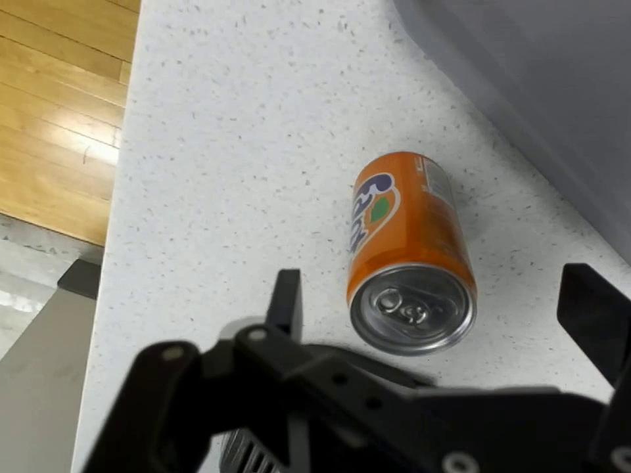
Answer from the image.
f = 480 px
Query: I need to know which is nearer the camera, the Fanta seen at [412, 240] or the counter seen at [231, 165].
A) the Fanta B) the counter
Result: A)
